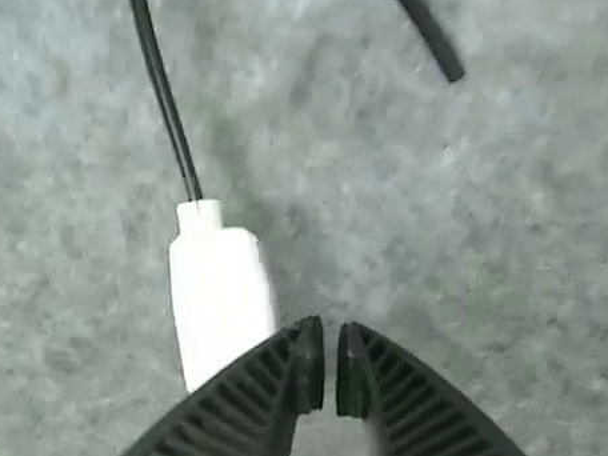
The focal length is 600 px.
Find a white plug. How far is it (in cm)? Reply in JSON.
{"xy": [224, 308], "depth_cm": 13.8}
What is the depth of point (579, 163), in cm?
17.2
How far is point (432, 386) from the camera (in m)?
0.11
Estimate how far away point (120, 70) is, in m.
0.15
